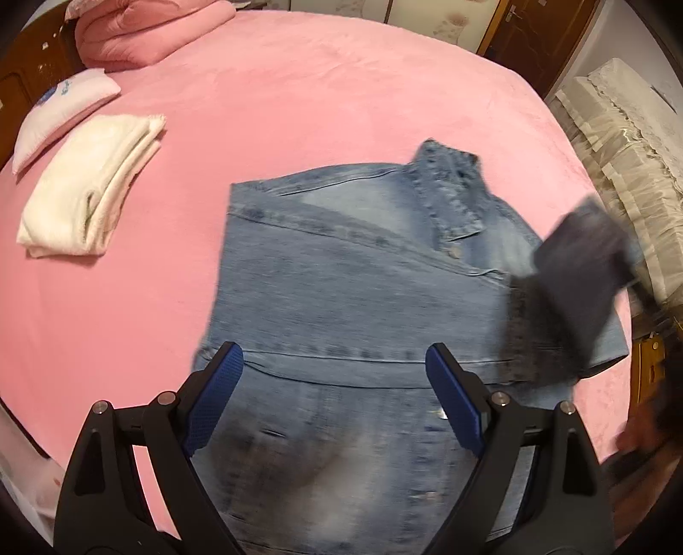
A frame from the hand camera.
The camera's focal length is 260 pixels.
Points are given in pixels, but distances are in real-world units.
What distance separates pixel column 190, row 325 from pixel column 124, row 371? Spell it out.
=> twelve centimetres
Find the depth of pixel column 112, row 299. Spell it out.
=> twenty-seven centimetres
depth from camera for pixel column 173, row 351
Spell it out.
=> twenty-six centimetres
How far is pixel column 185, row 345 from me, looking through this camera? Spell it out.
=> twenty-seven centimetres
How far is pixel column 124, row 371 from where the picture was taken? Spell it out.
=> twenty-four centimetres
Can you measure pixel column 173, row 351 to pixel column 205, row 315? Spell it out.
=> six centimetres
